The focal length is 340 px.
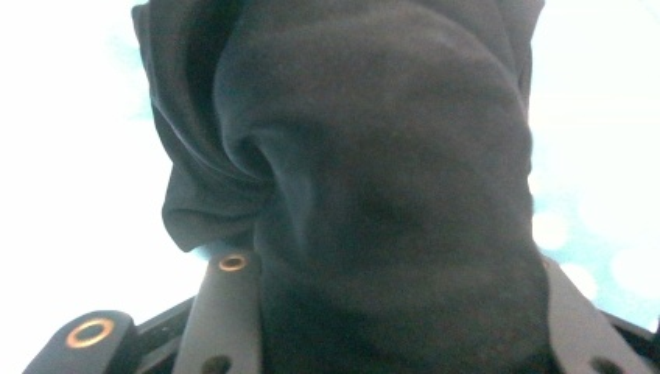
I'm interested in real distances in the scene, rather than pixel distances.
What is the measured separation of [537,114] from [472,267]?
0.15 meters

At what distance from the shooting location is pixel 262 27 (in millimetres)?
67

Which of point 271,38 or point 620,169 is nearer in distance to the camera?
point 271,38

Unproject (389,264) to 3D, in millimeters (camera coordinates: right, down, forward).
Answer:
(11, 14, 61)

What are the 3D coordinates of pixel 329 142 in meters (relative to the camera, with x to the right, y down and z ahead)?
(0.000, -0.008, 0.062)

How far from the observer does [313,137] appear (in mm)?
63

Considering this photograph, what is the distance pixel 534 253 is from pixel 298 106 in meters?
0.06

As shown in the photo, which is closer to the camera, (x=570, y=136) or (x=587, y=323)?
(x=587, y=323)

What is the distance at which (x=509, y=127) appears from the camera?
65 mm

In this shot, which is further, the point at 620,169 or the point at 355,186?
the point at 620,169

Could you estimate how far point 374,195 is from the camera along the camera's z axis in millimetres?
61

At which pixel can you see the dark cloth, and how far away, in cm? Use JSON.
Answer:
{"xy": [374, 179], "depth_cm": 6.1}

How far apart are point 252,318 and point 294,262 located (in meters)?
0.01

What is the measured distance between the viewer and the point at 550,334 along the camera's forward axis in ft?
0.20

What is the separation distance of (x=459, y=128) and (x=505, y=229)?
2.1 cm

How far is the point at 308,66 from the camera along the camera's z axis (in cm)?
6.4

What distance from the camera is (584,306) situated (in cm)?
6.7

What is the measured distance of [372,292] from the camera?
61 millimetres
